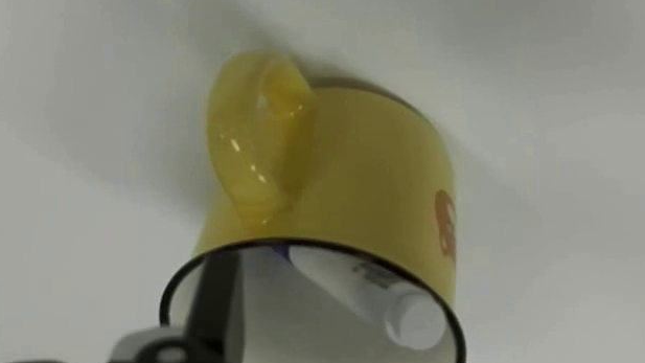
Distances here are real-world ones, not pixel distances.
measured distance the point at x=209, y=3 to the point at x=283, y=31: 27 mm.
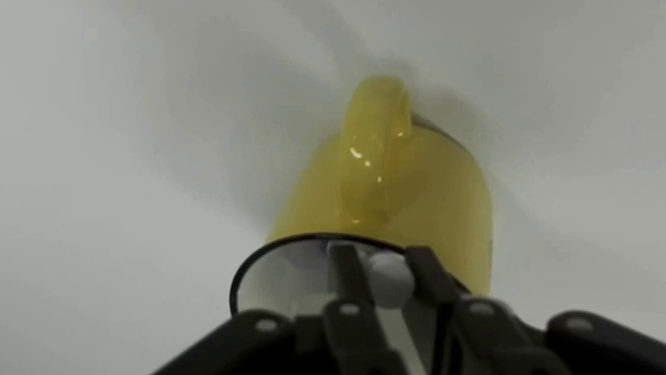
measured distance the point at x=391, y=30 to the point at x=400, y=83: 20 mm.
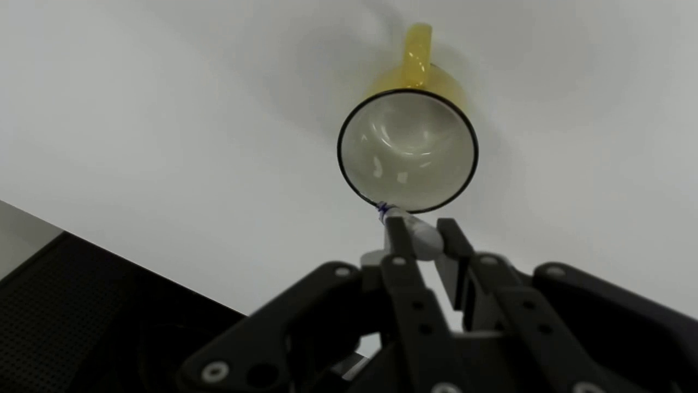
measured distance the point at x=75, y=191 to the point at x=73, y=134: 86 mm.
